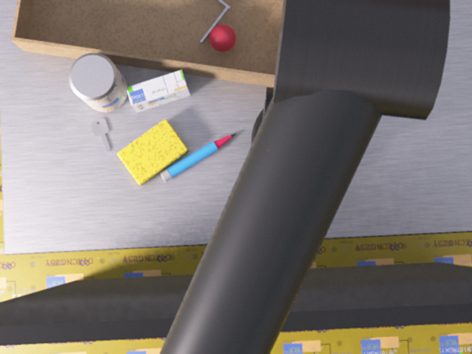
**distance from the sponge at column 153, row 152 to the key at column 101, row 131? Round it. Reply in plain English.**
Estimated: 0.1 m.

**What depth would a depth sensor at the camera report for the key at column 101, row 131? Round it. Reply in plain English.**
Depth: 1.3 m.

**Is the can at column 98, row 82 nearer to the camera than pixel column 195, row 257, or the other way round? Reply in plain English.**
I'd say the can at column 98, row 82.

**The ball at column 222, row 37 — depth? Round it. Reply in plain English.**
I'd say 1.3 m.

**Please determine whether the sponge at column 153, row 152 is closer to the camera than pixel column 145, row 305. Return a boolean.**
False

**How far is pixel column 262, row 257 from where the picture was taken? Round it. Reply in plain English.**
It's about 0.7 m away.

